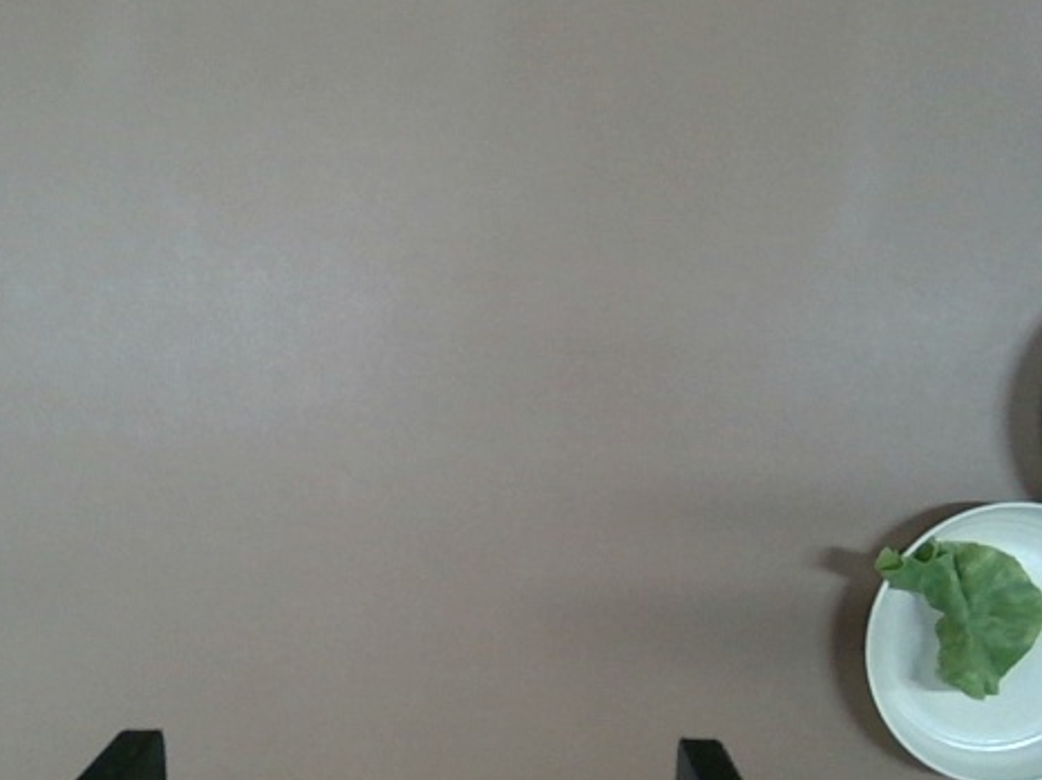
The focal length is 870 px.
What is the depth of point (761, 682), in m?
0.617
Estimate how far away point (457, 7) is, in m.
0.590
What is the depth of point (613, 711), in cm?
62.0
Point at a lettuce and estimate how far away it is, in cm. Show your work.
Position in the image: (989, 602)
Endpoints: (934, 624), (1025, 571)
Size in pixels = sqrt((1025 - 934)^2 + (624 - 571)^2) = 105 px
True size ≈ 7.2 cm
Distance = focal length * true size / size in pixels = 870 * 7.2 / 105 = 59.7 cm
